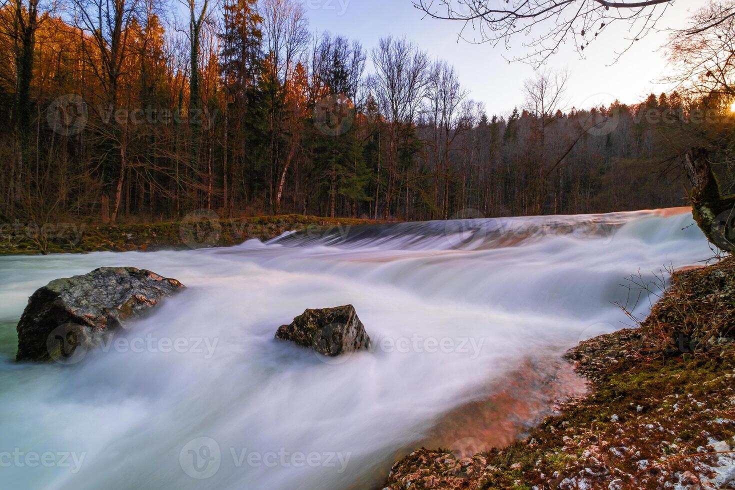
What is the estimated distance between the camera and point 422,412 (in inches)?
95.5

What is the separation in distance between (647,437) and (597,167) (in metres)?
54.4

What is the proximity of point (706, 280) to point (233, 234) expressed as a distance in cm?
1336

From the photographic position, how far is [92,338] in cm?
329

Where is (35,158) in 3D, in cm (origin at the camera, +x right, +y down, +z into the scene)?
(-1132, -295, 1101)

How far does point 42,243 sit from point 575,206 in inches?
1701

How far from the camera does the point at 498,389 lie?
2.53 metres

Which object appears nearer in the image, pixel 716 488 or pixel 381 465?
pixel 716 488

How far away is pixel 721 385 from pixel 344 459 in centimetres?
201

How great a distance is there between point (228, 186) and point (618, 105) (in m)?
70.0

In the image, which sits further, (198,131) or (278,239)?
(198,131)

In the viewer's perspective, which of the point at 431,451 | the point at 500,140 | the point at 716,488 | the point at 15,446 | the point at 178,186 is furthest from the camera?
the point at 500,140

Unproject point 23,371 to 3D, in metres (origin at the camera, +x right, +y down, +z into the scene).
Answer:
(-3.14, 1.15, 2.95)

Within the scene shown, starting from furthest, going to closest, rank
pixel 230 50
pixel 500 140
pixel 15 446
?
pixel 500 140
pixel 230 50
pixel 15 446

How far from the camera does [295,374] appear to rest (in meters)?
3.00

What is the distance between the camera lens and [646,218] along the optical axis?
7.74 meters

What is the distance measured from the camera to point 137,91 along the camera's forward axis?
659 inches

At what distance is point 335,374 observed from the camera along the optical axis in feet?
9.77

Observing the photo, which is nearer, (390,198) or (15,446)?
(15,446)

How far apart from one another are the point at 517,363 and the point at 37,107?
26.5 meters

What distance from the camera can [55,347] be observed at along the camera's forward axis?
3.13 metres

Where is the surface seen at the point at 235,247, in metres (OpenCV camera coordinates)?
(-5.13, 0.09, 12.59)

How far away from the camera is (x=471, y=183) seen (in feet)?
156
